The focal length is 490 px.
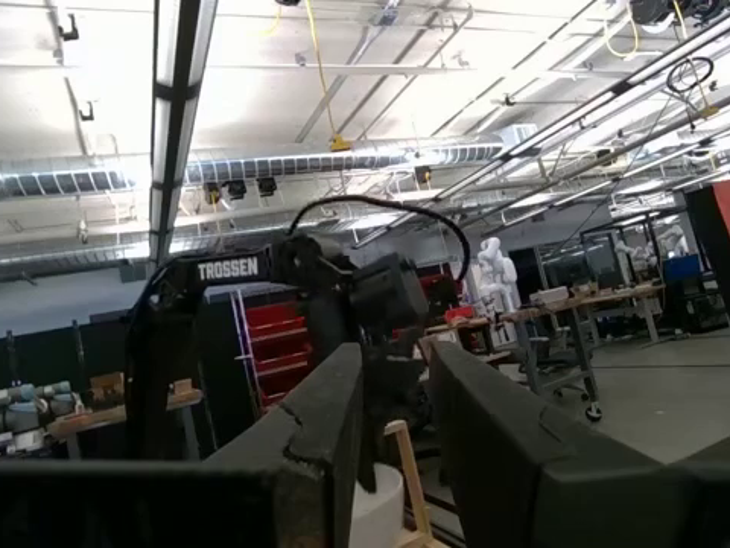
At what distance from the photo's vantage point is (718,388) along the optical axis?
3.810 m

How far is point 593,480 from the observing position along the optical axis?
5.1cm

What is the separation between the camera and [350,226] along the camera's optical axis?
5.305 metres

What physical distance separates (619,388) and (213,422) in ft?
11.895

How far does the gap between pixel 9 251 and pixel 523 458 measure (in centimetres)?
528.3

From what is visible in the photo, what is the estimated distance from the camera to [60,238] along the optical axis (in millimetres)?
4345

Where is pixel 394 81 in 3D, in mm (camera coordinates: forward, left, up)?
(3770, -223, 1473)

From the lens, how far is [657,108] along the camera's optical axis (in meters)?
4.865

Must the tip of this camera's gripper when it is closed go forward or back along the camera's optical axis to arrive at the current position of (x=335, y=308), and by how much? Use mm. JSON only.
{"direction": "forward", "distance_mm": 425}

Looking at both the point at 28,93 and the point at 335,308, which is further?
the point at 28,93

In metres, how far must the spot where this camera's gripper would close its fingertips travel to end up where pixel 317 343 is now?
0.438

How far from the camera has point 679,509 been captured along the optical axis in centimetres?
3.8

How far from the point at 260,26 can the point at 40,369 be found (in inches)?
123.32

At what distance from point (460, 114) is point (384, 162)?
0.844 m

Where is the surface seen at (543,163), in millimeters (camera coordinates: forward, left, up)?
(5415, -1940, 1200)

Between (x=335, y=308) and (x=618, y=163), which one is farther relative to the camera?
(x=618, y=163)

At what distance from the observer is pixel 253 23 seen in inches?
112.66

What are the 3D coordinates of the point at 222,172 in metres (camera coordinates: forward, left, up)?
(3.856, 1.134, 0.802)

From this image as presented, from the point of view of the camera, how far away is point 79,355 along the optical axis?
3.875 m

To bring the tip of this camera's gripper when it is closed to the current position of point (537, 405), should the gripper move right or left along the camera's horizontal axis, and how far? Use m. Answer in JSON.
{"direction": "right", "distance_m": 0.019}

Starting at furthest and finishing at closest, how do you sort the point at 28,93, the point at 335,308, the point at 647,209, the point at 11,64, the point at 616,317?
the point at 616,317 > the point at 647,209 > the point at 28,93 > the point at 11,64 > the point at 335,308

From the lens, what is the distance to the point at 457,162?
15.271ft

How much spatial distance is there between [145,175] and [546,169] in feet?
13.421

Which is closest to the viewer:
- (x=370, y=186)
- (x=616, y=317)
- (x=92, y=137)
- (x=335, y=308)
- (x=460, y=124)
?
(x=335, y=308)

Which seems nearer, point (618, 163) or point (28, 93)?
point (28, 93)

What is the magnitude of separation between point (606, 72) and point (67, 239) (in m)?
4.912

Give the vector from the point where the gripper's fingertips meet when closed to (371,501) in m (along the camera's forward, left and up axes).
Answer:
(0.390, 0.000, -0.214)
